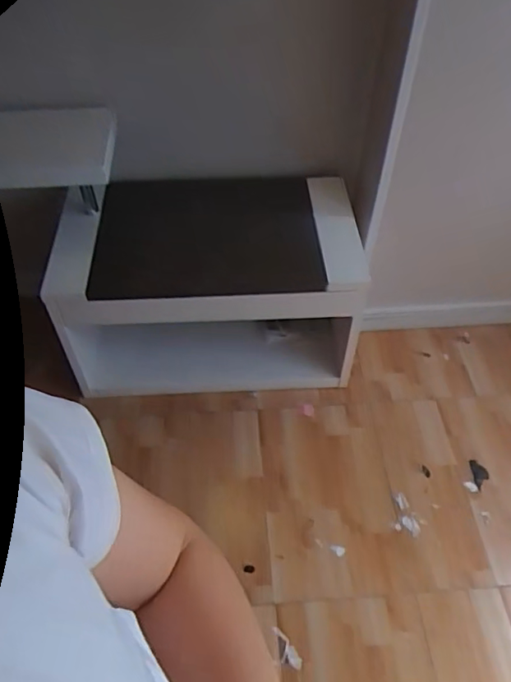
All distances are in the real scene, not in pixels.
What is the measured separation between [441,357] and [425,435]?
0.961 ft

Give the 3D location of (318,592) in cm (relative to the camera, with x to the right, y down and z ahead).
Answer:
(16.0, 64.0, 139.2)

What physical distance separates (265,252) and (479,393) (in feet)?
2.665

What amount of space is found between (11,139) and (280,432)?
1.057m

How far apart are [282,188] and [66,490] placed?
1.348 meters

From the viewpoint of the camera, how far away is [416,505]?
4.940ft

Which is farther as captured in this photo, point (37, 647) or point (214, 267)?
point (214, 267)

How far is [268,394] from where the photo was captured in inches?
67.51

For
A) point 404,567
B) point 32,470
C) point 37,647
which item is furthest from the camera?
point 404,567

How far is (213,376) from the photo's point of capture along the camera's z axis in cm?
179.7

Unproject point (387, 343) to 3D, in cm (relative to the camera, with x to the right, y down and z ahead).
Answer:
(44.3, 1.0, 183.1)

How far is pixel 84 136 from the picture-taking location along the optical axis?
4.400 ft

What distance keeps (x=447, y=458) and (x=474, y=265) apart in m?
0.699

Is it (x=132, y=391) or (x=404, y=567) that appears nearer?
(x=404, y=567)

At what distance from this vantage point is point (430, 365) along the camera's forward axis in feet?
5.830

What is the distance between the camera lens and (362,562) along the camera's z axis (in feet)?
4.652

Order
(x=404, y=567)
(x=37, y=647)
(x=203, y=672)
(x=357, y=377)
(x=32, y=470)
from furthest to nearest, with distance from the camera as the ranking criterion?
(x=357, y=377) → (x=404, y=567) → (x=203, y=672) → (x=32, y=470) → (x=37, y=647)

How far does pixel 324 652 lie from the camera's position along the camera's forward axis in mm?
1319

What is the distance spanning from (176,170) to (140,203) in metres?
0.798

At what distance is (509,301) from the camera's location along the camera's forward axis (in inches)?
73.09

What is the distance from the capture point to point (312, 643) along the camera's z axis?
133.2 centimetres

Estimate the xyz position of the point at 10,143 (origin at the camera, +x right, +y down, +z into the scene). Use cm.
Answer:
(-59.5, -47.9, 132.4)

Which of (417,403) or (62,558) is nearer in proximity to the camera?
(62,558)
